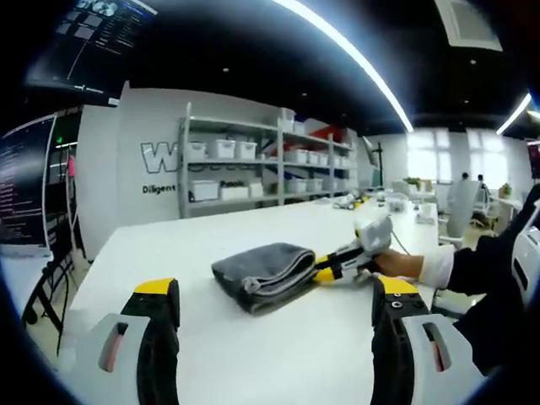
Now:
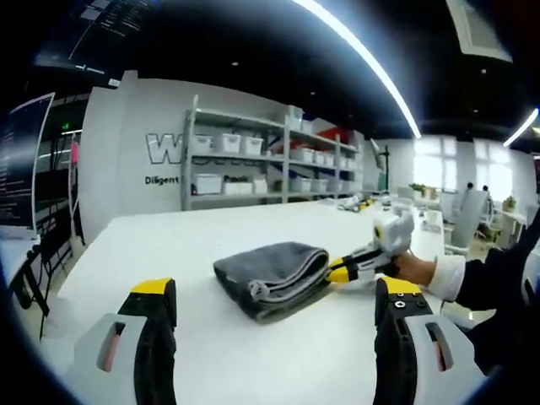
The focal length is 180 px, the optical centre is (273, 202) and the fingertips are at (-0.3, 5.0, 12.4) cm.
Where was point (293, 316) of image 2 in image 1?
[284, 307]
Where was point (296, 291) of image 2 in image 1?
[285, 286]
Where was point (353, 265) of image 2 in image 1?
[337, 264]
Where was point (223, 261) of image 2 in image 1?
[220, 263]
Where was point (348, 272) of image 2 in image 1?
[333, 271]
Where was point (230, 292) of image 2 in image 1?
[227, 290]
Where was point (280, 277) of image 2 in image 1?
[271, 274]
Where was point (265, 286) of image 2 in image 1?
[257, 281]
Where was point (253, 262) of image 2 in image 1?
[247, 262]
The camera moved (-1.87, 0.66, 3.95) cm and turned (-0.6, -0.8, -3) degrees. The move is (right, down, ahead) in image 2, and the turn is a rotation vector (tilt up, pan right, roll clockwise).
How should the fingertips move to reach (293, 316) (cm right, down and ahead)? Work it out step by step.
In image 1: (284, 307)
Lens distortion: too large to triangulate
Estimated depth ~ 24.3 cm
Right of the camera ~ 3.2 cm
Down from the camera ~ 18.2 cm
Offset = (right, down, depth) - fingertips = (3.2, 18.2, 24.3) - (-0.3, 5.0, 12.4) = (3.5, 13.2, 11.9) cm
Between the fingers? no
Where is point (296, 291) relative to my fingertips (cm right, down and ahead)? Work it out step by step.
In image 1: (285, 286)
Lens distortion: too large to triangulate
Estimated depth ~ 26.0 cm
Right of the camera ~ 3.7 cm
Down from the camera ~ 14.2 cm
Offset = (right, down, depth) - fingertips = (3.7, 14.2, 26.0) - (-0.3, 5.0, 12.4) = (4.0, 9.2, 13.6) cm
Between the fingers? no
